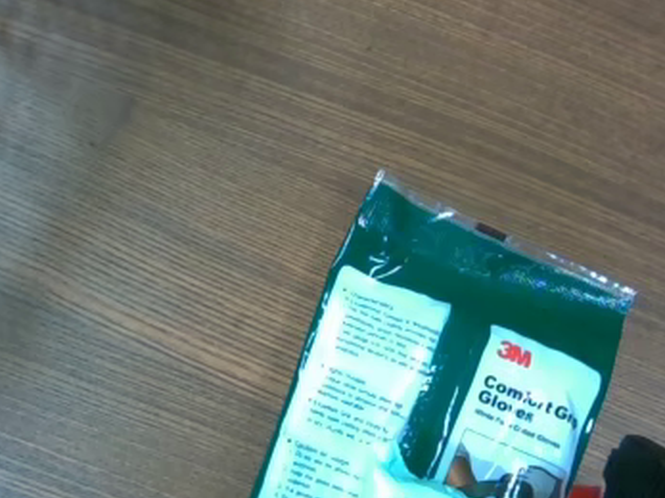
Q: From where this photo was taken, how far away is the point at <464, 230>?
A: ~289 mm.
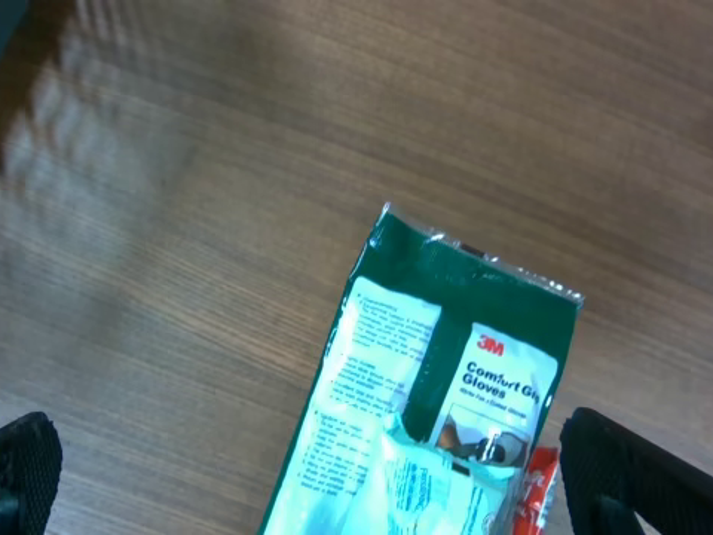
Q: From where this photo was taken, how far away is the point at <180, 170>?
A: ~279 mm.
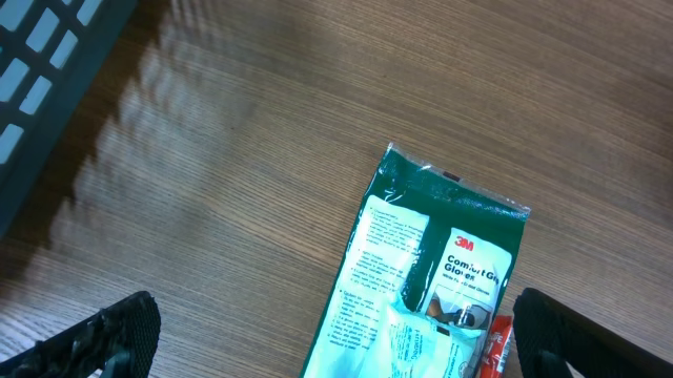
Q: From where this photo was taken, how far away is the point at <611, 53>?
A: ~333 mm.
